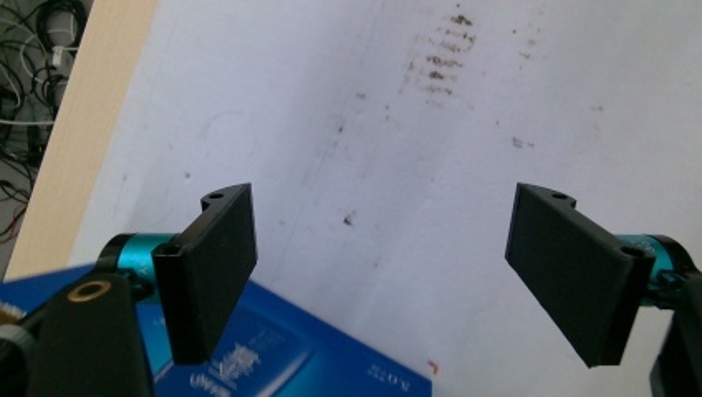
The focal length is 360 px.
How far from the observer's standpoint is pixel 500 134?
0.272m

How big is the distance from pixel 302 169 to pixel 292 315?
12.0 cm

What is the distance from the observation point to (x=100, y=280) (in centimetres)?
6.6

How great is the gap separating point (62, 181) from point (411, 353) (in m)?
0.395

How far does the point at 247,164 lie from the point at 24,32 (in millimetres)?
1372

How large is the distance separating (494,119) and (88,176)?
393 mm

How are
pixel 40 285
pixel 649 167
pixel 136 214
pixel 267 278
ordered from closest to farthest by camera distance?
1. pixel 40 285
2. pixel 649 167
3. pixel 267 278
4. pixel 136 214

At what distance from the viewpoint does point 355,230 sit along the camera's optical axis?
0.297m

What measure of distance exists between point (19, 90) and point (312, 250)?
141.3cm

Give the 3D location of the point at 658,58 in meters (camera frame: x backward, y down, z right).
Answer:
(-0.250, -0.098, 0.215)

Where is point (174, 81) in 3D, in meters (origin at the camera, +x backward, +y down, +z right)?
(-0.329, -0.108, -0.162)

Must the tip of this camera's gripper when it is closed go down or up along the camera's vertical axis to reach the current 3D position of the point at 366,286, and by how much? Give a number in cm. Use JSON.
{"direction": "down", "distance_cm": 6.5}

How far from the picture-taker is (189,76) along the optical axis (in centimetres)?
32.5

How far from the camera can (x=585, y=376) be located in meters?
0.265

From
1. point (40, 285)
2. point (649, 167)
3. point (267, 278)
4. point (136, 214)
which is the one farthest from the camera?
point (136, 214)

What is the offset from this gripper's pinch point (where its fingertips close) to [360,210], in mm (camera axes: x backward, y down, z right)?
(-182, 3, -2)

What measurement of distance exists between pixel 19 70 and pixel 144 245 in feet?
5.116

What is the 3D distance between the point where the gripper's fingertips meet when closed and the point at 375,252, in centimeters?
18.4

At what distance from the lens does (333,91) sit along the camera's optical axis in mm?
298

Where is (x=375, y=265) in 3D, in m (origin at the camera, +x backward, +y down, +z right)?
(-0.294, 0.055, 0.019)

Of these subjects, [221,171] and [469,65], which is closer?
[469,65]

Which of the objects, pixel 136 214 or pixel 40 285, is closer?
pixel 40 285

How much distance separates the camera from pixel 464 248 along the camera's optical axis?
0.280m

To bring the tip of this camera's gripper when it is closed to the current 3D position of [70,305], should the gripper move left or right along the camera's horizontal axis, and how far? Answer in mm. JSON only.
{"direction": "left", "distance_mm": 56}

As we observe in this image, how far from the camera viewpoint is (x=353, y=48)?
293mm

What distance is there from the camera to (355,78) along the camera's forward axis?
0.294m
